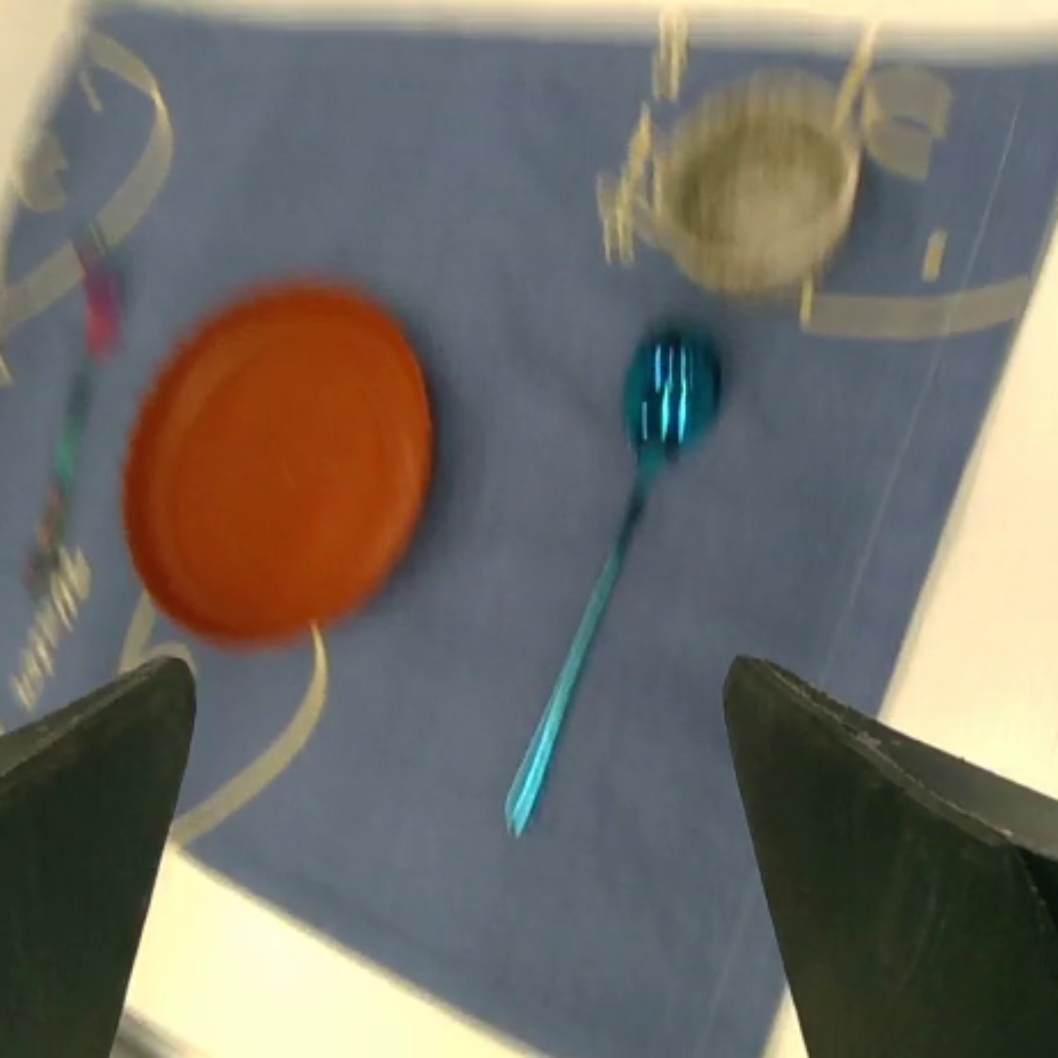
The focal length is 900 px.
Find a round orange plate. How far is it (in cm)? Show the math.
Position in the image: (284, 435)
Opposite edges: (277, 289), (277, 640)
Size in pixels = 640 - 289 = 351 px
Real size ≈ 17.3 cm
Distance = focal length * real size / size in pixels = 900 * 17.3 / 351 = 44.4 cm
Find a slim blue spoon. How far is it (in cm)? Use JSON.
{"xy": [675, 378], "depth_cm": 34.8}
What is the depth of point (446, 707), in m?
0.382
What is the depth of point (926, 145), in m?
0.341
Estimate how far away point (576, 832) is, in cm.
35.2
